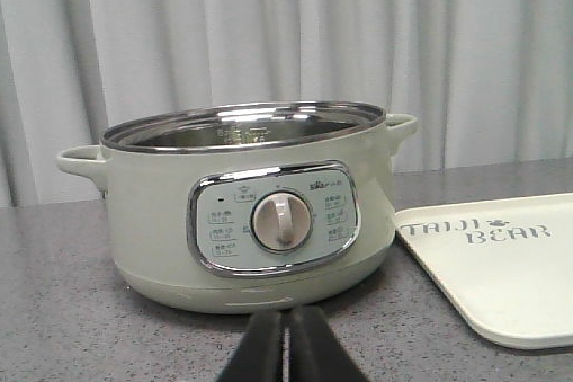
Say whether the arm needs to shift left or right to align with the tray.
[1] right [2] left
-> [1] right
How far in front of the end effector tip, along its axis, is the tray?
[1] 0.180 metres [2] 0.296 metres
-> [2] 0.296 metres
